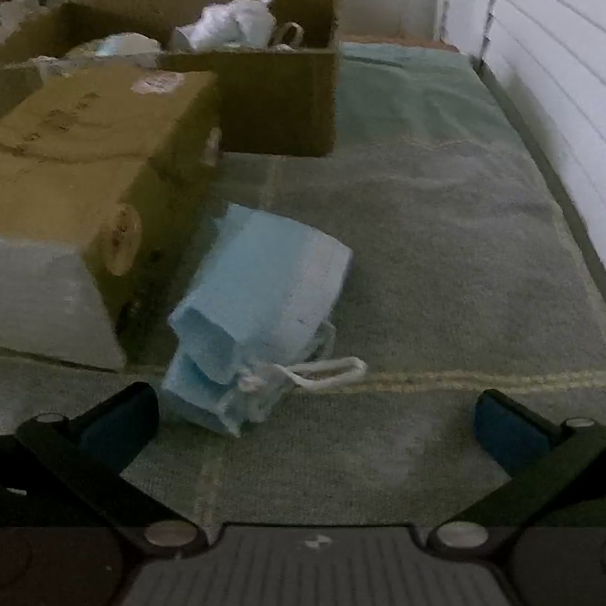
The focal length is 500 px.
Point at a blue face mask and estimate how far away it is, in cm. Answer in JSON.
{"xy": [255, 335], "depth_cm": 13.5}
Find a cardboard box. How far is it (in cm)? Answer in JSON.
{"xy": [34, 244], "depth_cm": 12.5}
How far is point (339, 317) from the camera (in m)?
0.18
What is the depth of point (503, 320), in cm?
17.9
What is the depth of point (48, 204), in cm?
13.6
